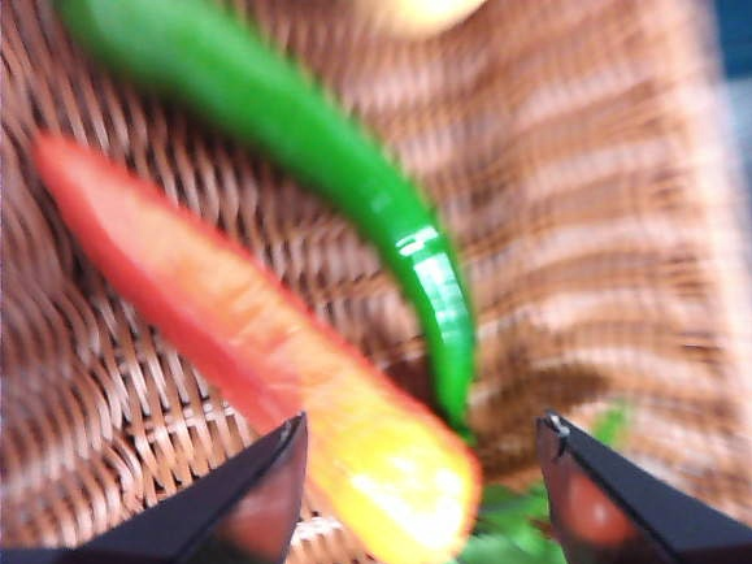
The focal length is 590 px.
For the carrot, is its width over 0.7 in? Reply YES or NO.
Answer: YES
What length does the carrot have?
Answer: 5.7 in
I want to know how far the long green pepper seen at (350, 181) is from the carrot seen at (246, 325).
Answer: 1.8 in
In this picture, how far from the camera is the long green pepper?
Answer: 6.1 in
